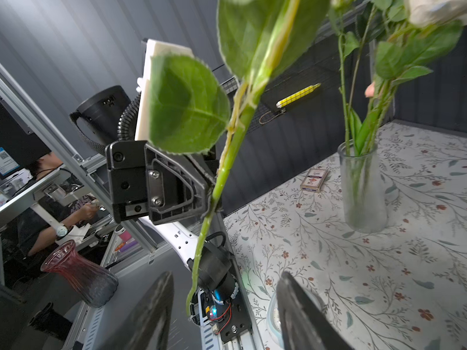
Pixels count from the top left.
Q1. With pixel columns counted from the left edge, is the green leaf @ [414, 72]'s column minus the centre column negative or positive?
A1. positive

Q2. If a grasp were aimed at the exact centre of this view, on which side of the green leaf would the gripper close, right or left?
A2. left

